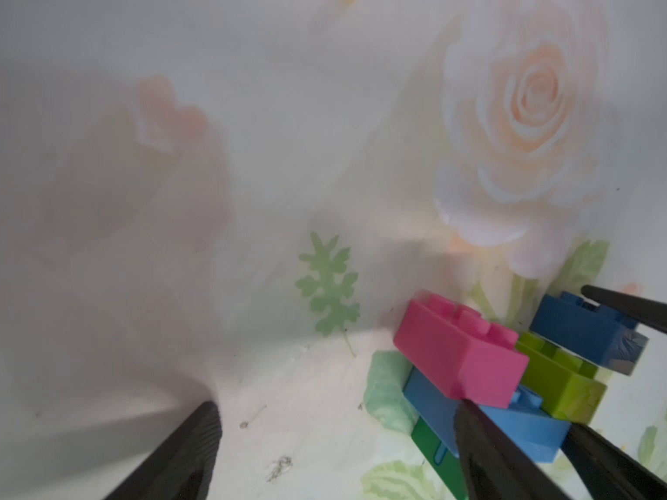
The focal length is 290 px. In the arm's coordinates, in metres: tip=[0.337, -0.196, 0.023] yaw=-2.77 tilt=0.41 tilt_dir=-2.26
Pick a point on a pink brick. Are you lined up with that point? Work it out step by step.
Pink brick: at (460, 349)
Going straight down, the gripper lands at: (323, 383)
Gap right in the image ≈ 0.040 m
Gap up in the image ≈ 0.019 m
Image right, in the arm's axes = (cos(yaw), sin(yaw)) = (cos(-2.77), sin(-2.77)) = (-0.932, -0.363)
Image up, in the arm's axes = (-sin(yaw), cos(yaw)) = (0.363, -0.932)
Move = gap right · image right + gap up · image up = 0.040 · (-0.932, -0.363) + 0.019 · (0.363, -0.932) = (-0.030, -0.032) m
Target = tip + move = (0.337, -0.196) + (-0.030, -0.032) = (0.307, -0.228) m
Length of the move = √((-0.030)² + (-0.032)²) = 0.044 m
Lined up (within 0.02 m)? 0.044 ≥ 0.02, so no
